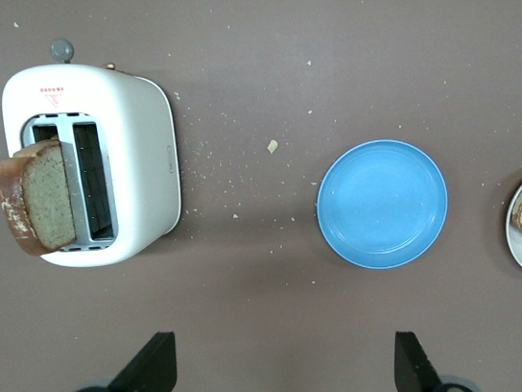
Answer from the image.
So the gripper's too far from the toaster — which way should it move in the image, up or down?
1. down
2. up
2
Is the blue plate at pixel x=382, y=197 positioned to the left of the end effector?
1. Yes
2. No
2
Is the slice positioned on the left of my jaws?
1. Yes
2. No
1
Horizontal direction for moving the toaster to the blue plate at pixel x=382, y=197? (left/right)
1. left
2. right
2
